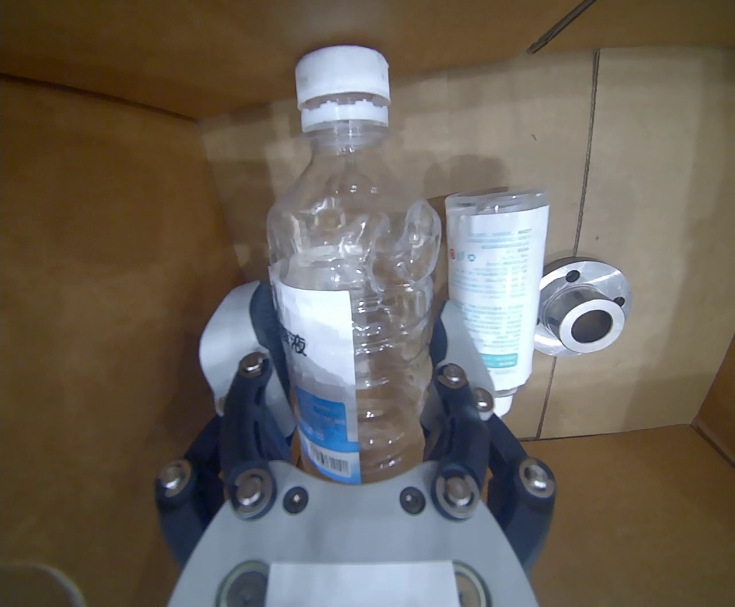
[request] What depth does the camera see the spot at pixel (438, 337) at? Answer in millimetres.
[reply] I'd estimate 106 mm.
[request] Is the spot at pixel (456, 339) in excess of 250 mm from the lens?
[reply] no
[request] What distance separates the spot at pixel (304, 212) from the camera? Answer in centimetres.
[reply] About 8.8 cm.
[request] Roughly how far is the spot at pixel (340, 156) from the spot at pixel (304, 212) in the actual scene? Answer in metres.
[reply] About 0.023 m apart.
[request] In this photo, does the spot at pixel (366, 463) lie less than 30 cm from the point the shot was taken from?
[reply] yes
